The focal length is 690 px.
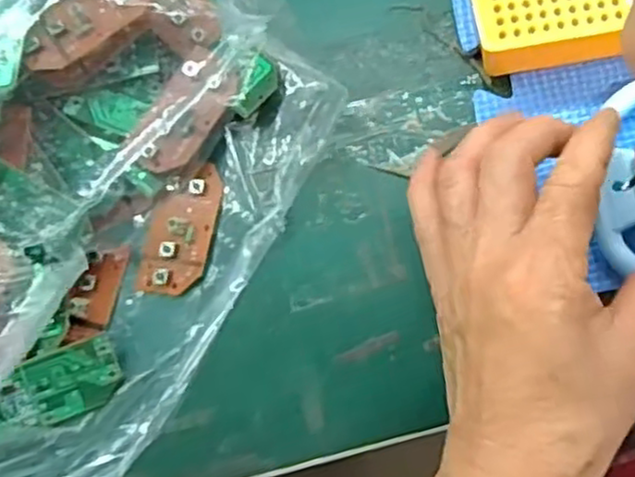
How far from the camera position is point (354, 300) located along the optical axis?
1.037 ft

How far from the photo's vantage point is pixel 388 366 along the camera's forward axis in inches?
12.18

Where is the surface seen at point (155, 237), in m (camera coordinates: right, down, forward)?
(-0.071, -0.003, 0.342)

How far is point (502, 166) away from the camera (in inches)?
9.65

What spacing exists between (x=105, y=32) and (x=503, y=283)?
20.8 centimetres

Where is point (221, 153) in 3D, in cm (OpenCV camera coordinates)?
(-4.4, -4.2, 34.4)

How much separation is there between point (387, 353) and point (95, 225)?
0.141 m

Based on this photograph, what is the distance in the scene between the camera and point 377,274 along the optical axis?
316 millimetres

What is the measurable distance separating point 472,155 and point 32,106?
204mm

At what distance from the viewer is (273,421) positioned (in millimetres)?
322

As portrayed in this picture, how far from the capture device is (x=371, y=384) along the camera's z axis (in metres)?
0.309

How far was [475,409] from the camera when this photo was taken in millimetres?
243

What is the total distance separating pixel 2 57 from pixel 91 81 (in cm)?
3.6

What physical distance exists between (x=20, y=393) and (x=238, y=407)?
0.088m

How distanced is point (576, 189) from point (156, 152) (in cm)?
19.5

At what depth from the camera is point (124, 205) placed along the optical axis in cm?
34.7

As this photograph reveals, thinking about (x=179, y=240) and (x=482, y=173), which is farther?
(x=179, y=240)

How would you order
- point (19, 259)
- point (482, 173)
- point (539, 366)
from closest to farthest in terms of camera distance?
point (539, 366), point (482, 173), point (19, 259)

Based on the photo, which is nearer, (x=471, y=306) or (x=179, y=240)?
(x=471, y=306)

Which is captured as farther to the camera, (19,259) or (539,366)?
(19,259)

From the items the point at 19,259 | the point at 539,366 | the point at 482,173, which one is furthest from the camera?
the point at 19,259

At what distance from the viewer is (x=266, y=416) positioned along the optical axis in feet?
1.061

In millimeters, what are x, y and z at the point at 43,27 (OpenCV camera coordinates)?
(-117, -94, 321)
